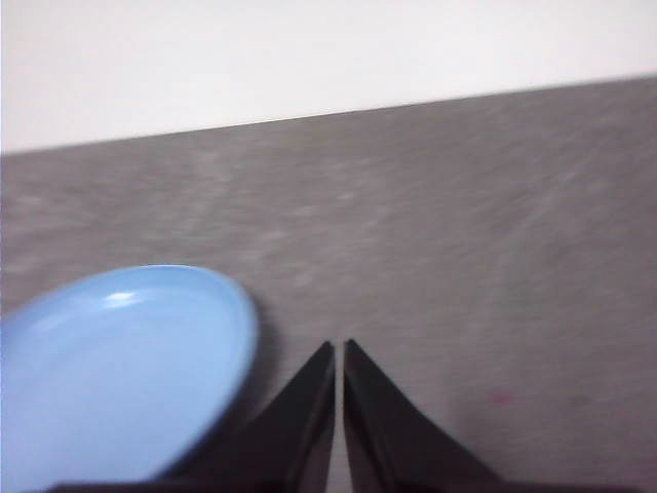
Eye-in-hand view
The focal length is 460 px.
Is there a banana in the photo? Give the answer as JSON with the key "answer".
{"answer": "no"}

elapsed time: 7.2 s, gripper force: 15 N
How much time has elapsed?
7.2 s

Camera distance of point (x=565, y=422)? No need to be exact.
226mm

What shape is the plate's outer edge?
Rounded

Estimate, in the real 3D scene, the distance from the desk @ (x=463, y=266) to the blue plate @ (x=114, y=370). No need to be exact.
248mm

Tell me the distance from the viewpoint to point (x=561, y=365). No need to be exact.
255mm

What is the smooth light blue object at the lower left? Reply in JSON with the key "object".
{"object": "plate"}

